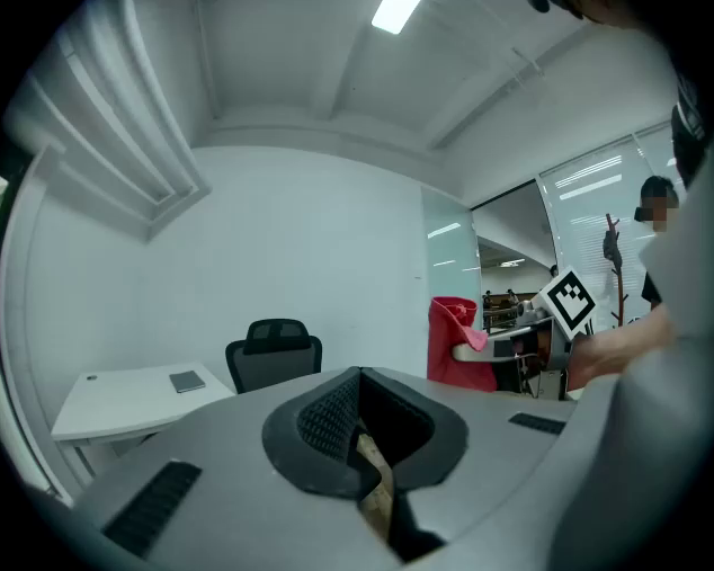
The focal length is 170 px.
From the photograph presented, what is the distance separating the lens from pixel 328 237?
1.298 m

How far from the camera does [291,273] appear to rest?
1176 mm

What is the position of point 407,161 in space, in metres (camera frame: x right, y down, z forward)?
(0.629, -1.562, 1.809)

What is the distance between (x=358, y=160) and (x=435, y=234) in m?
1.119

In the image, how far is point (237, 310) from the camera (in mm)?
1020

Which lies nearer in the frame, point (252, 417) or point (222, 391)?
point (252, 417)

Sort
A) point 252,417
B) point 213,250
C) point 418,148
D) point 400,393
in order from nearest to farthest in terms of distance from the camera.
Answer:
point 252,417
point 400,393
point 213,250
point 418,148

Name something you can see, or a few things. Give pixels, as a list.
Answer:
- lit ceiling panel (392, 12)

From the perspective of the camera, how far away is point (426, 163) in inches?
76.66

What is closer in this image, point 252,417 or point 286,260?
point 252,417

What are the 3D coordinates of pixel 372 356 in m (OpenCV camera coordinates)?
(0.124, 0.582, 1.326)

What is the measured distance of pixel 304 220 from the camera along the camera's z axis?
124.5 centimetres

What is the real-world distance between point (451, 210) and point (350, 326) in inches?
72.51

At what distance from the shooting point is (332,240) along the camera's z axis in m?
1.307

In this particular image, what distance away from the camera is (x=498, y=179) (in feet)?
4.964

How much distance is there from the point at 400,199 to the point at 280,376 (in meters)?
1.793

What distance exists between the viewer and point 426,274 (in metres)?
1.601

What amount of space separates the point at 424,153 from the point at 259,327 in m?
2.821
